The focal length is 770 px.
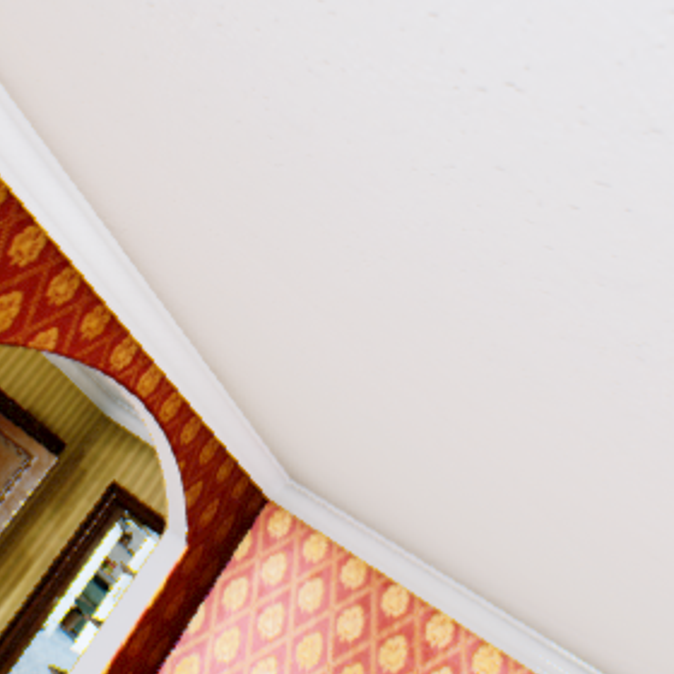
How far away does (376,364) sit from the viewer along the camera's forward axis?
316cm

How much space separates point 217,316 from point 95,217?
31.1 inches

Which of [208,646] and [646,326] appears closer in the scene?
[646,326]

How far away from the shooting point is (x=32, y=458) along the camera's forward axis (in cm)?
755

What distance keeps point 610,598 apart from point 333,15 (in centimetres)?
334

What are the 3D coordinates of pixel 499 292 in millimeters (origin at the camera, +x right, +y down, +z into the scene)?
(423, -136, 2141)

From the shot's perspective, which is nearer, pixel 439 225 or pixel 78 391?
pixel 439 225

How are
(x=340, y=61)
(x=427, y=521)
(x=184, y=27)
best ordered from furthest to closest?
(x=427, y=521)
(x=184, y=27)
(x=340, y=61)

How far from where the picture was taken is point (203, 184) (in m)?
2.61

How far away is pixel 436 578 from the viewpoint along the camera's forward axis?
20.0ft

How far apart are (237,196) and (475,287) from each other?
86 cm

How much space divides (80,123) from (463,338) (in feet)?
5.27

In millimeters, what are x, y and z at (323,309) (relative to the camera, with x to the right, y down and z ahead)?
(-62, -123, 2975)

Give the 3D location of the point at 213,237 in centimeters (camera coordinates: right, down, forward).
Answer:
(-50, -41, 299)

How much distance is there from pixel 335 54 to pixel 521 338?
40.9 inches

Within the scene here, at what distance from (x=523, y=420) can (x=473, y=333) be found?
50cm

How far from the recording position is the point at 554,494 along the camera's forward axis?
3252 mm

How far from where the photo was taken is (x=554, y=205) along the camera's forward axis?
5.56 ft

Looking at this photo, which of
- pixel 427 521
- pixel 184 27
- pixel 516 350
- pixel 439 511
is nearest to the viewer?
pixel 184 27

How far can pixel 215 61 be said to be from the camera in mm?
1905

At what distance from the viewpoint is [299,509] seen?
6601 millimetres

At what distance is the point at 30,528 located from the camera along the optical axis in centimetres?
916
